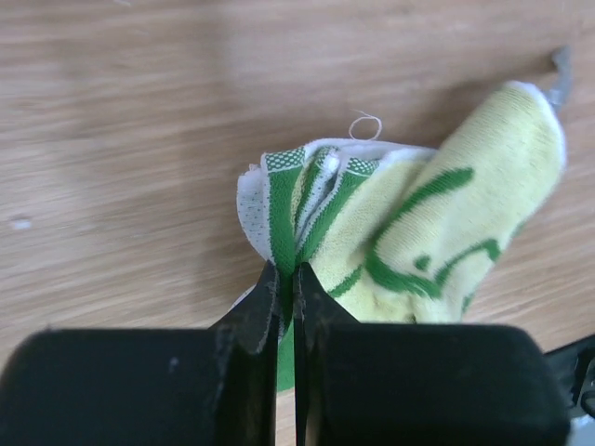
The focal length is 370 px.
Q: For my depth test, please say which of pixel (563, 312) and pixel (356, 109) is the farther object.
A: Pixel (563, 312).
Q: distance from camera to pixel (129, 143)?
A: Approximately 151 mm.
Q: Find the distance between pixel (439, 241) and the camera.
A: Approximately 164 mm.
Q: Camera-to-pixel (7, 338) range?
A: Approximately 168 mm.
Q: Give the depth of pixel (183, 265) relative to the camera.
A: Approximately 180 mm.
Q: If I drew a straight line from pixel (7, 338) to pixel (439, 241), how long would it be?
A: Approximately 204 mm.
